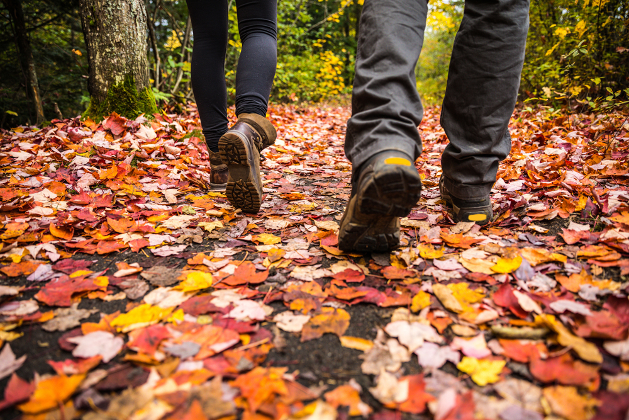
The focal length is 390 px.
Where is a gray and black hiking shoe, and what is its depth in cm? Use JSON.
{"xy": [380, 203], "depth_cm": 65.7}
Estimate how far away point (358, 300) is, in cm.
66.2
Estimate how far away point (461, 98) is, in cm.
88.0
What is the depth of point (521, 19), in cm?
82.3
